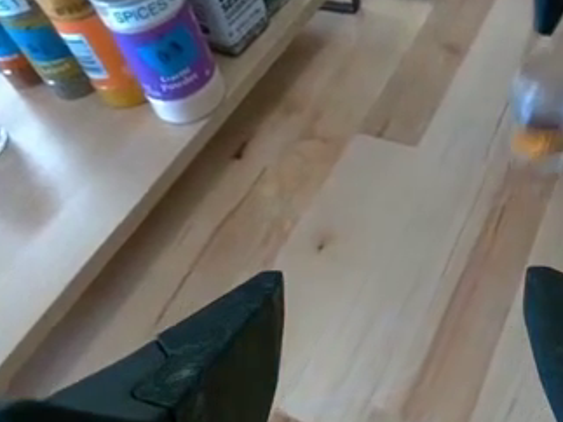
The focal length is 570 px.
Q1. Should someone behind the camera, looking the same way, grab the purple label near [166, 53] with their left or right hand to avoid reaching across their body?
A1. Left.

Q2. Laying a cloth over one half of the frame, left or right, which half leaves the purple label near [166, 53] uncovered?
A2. Right.

